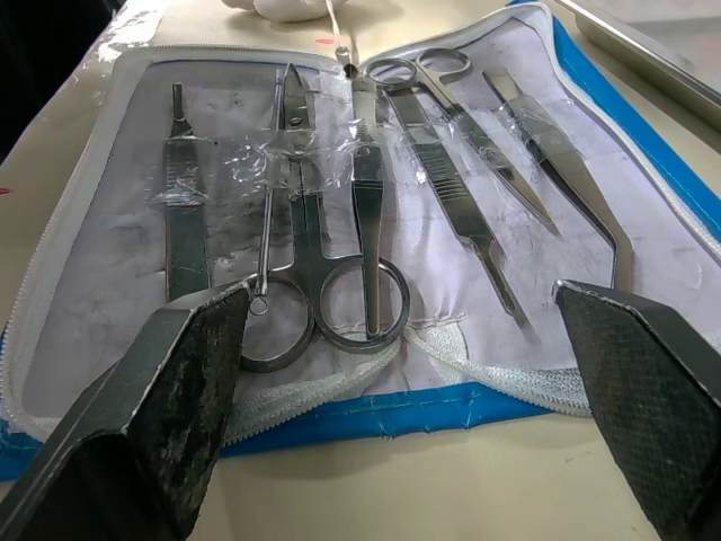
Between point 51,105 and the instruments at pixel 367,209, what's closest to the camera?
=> I'd say the instruments at pixel 367,209.
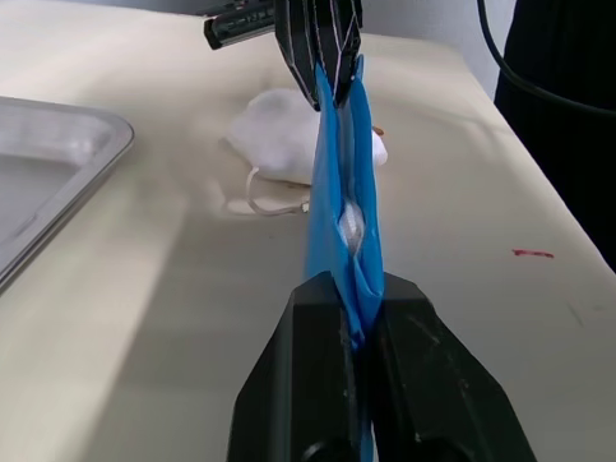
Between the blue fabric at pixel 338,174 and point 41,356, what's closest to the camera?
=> I'd say the blue fabric at pixel 338,174.
